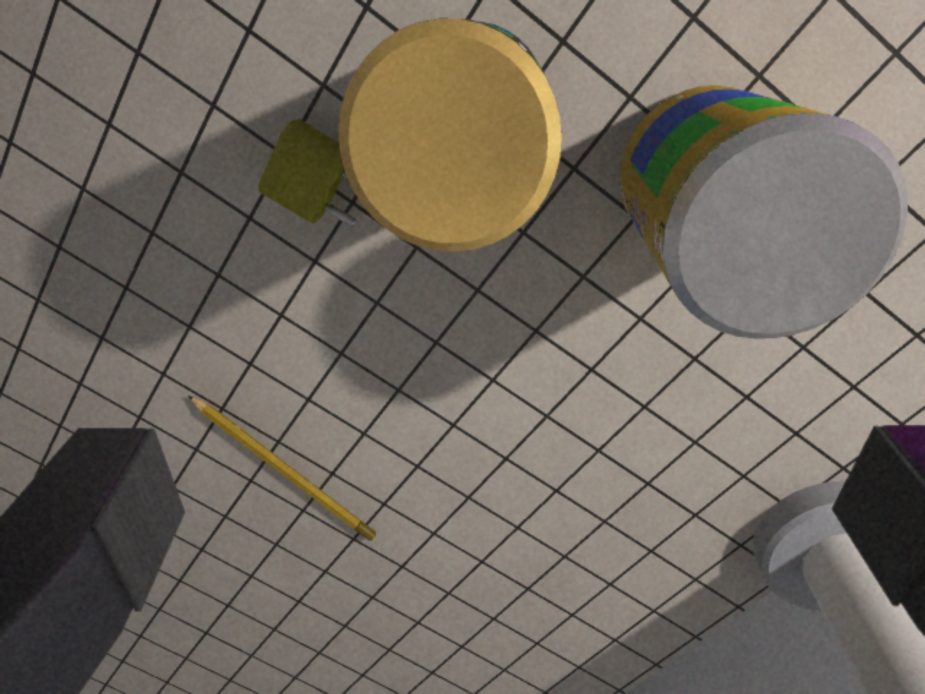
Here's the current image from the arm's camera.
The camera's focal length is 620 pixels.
**Do I correct left or right to get aligned with the charger?**
left

**After a 0.15 m push forward along its pointing axis, is the end effector still shy of the charger?**
Yes.

**What forward advance puts the fingertips level with the can @ x=450, y=133? Give it in metres. Leave out the unit.**
0.121

**Relative to the gripper, how far over to the left or right is the can @ x=450, y=133? Give it in metres.**
left: 0.009

